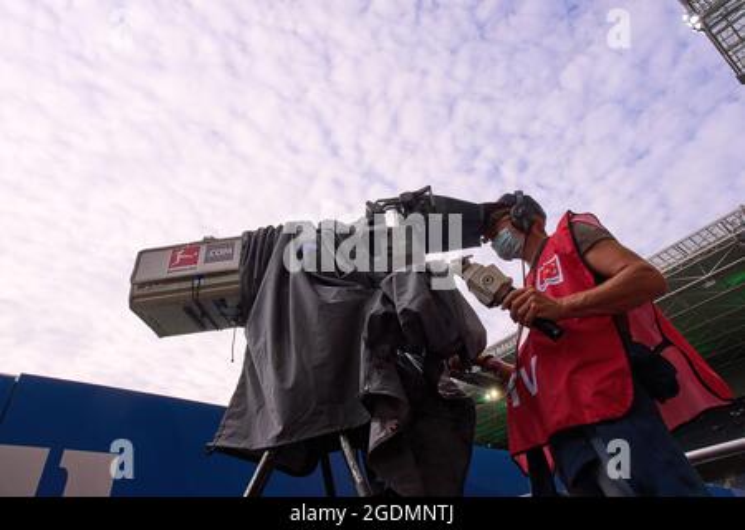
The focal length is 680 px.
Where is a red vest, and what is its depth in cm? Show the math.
Position in the image: (593, 358)
Edge pixels: (530, 332), (725, 403)
Size in the image = √((725 - 530)² + (403 - 332)²) = 208 px
Physical size ≈ 66.7 cm
Depth = focal length × physical size / size in the image = 680 × 66.7 / 208 = 218.1 cm
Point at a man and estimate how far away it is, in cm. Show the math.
Position in the image: (596, 361)
Edge pixels: (520, 192), (646, 494)
Size in the image = √((646 - 520)² + (494 - 192)²) = 327 px
Physical size ≈ 102.9 cm
Depth = focal length × physical size / size in the image = 680 × 102.9 / 327 = 214.0 cm
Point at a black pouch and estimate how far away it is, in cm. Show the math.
Position in the image: (653, 371)
Edge pixels: (631, 342), (672, 396)
Size in the image = √((672 - 631)² + (396 - 342)²) = 68 px
Physical size ≈ 20.9 cm
Depth = focal length × physical size / size in the image = 680 × 20.9 / 68 = 209.0 cm
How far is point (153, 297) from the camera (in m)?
2.660
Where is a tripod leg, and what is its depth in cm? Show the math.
Position in the image: (355, 467)
Edge pixels: (340, 434), (366, 496)
Size in the image = √((366 - 340)² + (496 - 434)²) = 67 px
Physical size ≈ 19.3 cm
Depth = focal length × physical size / size in the image = 680 × 19.3 / 67 = 195.9 cm
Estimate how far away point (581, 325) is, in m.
2.221
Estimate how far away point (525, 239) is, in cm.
272.3
